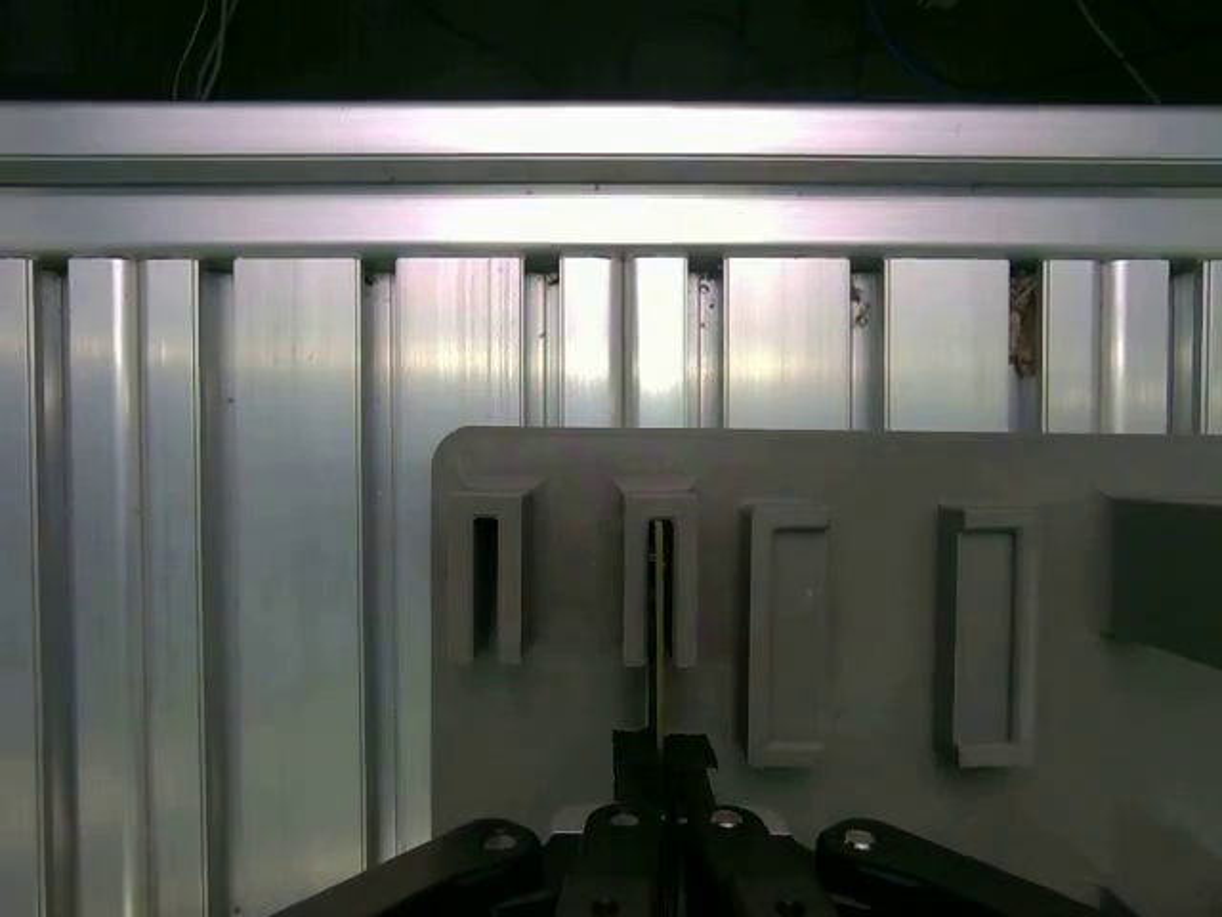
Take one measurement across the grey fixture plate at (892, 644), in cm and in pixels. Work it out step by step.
True span ≈ 16.1 cm
Edges: (433, 657), (1109, 666)
Span in the image = √((1109 − 433)² + (666 − 657)²) = 676 px
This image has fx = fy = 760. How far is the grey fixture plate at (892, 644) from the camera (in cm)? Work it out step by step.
Distance from the camera = focal length × true span / span in the image = 760 × 16.1 / 676 = 18.1 cm
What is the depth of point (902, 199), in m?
0.185
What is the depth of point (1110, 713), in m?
0.179
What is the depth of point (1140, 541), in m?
0.168
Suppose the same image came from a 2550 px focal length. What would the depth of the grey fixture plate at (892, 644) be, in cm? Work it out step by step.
Distance from the camera = focal length × true span / span in the image = 2550 × 16.1 / 676 = 60.7 cm
